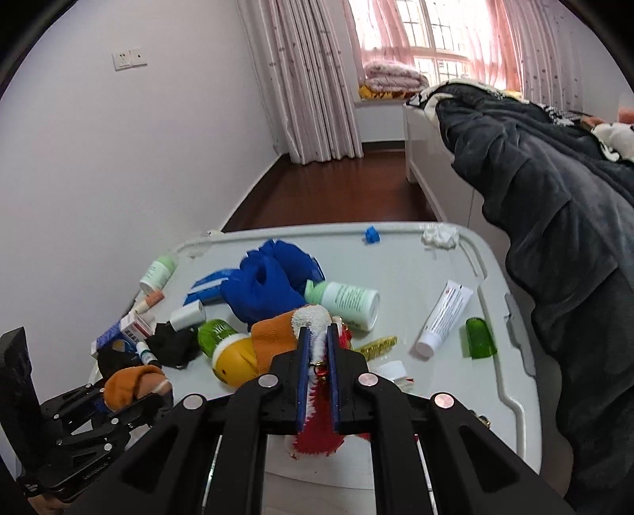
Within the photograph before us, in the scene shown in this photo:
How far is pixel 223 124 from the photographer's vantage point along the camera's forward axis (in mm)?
1041

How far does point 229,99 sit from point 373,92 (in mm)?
1054

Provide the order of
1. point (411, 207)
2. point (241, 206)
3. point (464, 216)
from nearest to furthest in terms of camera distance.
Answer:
point (464, 216)
point (411, 207)
point (241, 206)

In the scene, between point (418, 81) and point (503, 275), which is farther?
point (418, 81)

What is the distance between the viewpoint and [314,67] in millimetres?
1228

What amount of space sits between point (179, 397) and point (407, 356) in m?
0.279

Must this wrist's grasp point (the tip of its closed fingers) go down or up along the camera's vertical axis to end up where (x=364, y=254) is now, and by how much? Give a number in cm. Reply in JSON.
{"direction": "up", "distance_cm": 6.8}

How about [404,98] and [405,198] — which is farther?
[404,98]

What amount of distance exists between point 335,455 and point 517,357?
8.47 inches

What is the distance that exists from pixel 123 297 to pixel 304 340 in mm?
737

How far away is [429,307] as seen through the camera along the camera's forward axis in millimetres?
276

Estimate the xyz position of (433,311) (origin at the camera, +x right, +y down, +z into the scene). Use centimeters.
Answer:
(13.1, 4.2, 25.7)

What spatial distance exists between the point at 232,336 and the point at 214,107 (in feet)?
4.071

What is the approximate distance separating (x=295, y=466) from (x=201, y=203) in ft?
3.410

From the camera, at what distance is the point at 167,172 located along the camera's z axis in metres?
0.719

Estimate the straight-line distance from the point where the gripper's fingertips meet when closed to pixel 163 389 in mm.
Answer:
139

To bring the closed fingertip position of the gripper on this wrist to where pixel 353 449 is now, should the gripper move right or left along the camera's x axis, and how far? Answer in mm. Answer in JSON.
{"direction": "right", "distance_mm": 30}

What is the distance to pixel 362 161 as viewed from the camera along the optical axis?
5.552ft

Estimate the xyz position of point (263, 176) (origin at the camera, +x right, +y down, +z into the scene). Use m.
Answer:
(-0.381, -0.676, 1.530)

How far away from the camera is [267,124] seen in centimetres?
157.8

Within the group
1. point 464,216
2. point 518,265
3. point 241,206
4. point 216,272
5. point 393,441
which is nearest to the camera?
point 393,441

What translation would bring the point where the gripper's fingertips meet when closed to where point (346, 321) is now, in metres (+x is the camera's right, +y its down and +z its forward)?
(0.028, 0.012, 0.129)

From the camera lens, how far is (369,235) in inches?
14.79

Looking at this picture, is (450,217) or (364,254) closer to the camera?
(364,254)

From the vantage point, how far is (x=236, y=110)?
3.729 ft

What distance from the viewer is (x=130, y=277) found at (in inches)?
23.22

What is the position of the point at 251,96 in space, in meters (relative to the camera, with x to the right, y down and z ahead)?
(-0.464, -1.216, 1.279)
